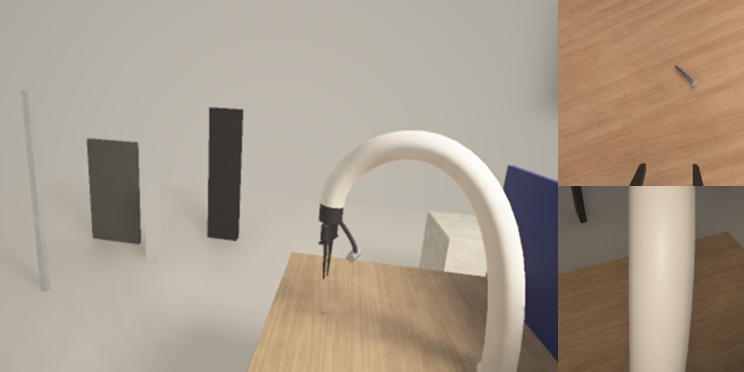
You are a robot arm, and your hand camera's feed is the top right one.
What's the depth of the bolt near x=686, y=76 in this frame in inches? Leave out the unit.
8.5
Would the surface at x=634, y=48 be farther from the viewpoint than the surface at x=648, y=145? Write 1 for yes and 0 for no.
0
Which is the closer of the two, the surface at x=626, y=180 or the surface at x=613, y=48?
surface at x=613, y=48
